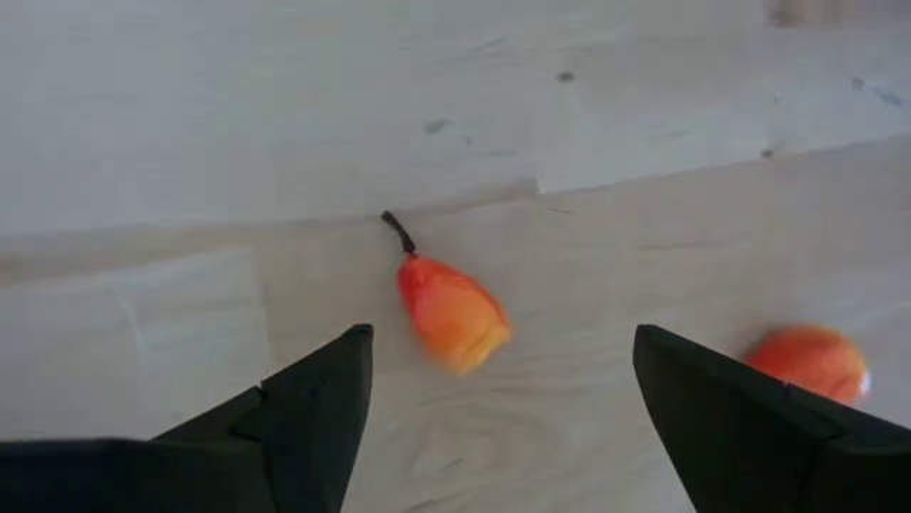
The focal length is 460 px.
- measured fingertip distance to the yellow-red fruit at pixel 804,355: 12 cm
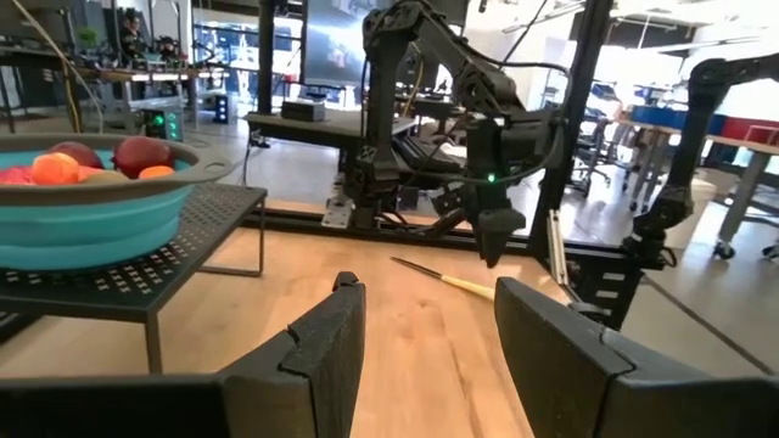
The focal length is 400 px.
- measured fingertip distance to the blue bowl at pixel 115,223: 28 cm
